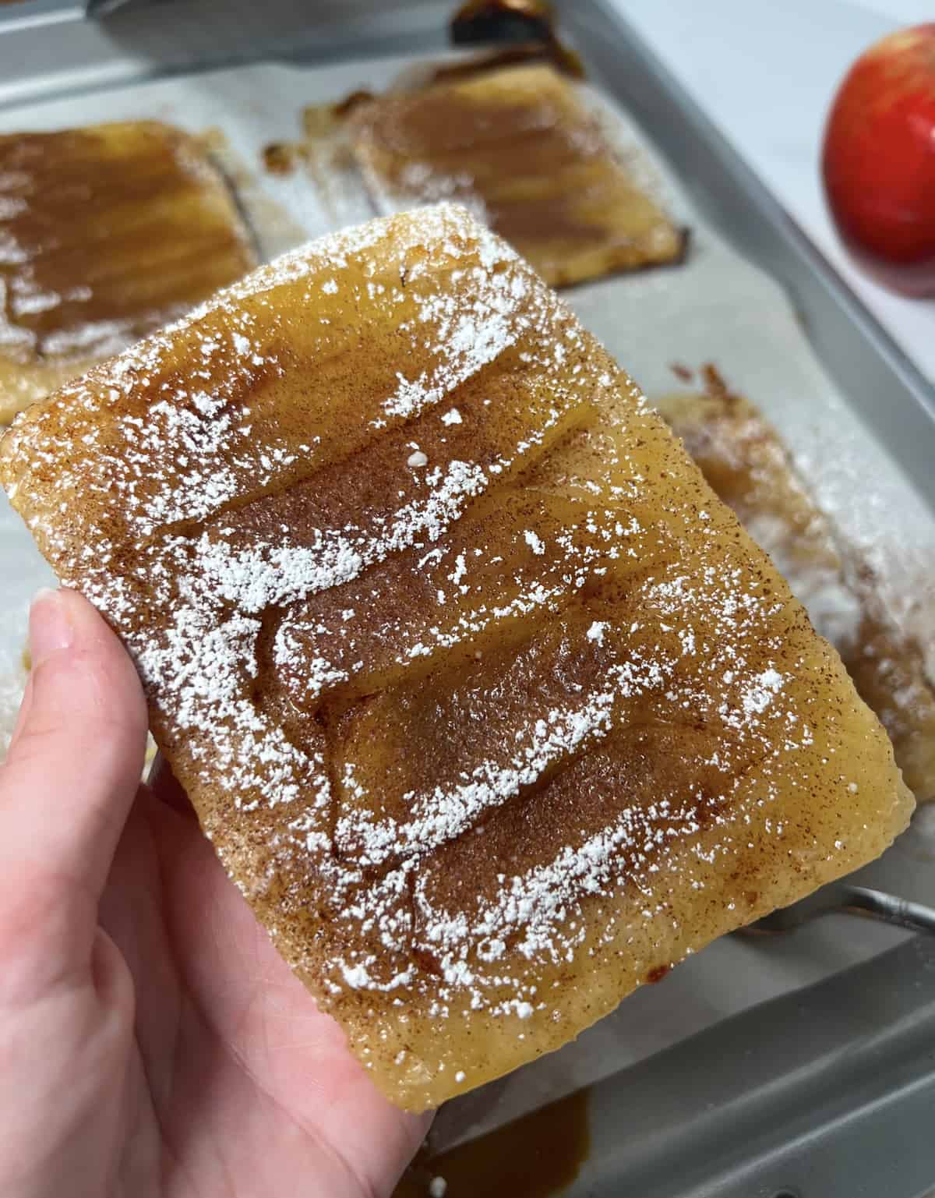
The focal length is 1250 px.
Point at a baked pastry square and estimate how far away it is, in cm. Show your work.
Position in the image: (515, 171)
Opposite edges: (359, 103), (682, 242)
Size in pixels = √((682 − 359)² + (242 − 103)²) = 352 px
Actual size ≈ 10.8 cm
Depth = focal length × actual size ÷ size in pixels = 1250 × 10.8 ÷ 352 = 38.4 cm
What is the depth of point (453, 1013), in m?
0.217
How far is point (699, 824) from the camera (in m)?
0.226
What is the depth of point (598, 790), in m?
0.227
